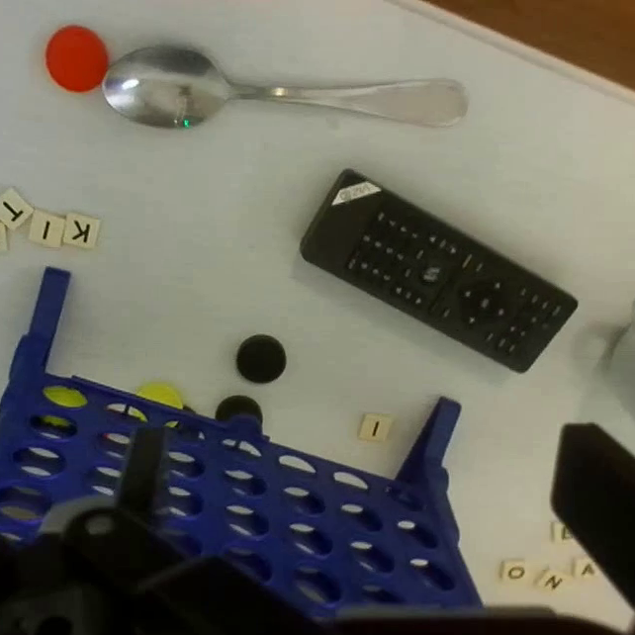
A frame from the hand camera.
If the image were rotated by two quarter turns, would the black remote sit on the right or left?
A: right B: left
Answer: B: left
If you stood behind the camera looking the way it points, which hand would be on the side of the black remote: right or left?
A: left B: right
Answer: B: right
